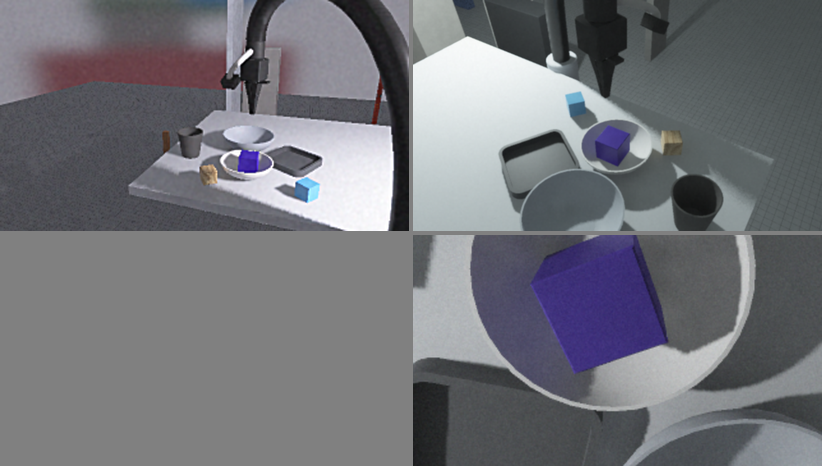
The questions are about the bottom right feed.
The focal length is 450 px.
Question: Say which is nearer to the lens: the tray at <488, 453> or the block at <601, 299>.
Answer: the block

Question: Say which is nearer to the lens: the surface at <417, 299> or the surface at <469, 249>.
Answer: the surface at <469, 249>

Question: Say which is nearer to the lens: the surface at <596, 430> or the surface at <695, 428>.
Answer: the surface at <695, 428>

Question: Please tell me the depth of the bowl at <674, 247> as seen from the camera. Answer in centimetres.
Answer: 27.1 cm

Question: Between the bowl at <674, 247> and the block at <601, 299>, what's the distance (centimetres)?
Answer: 7.0 cm

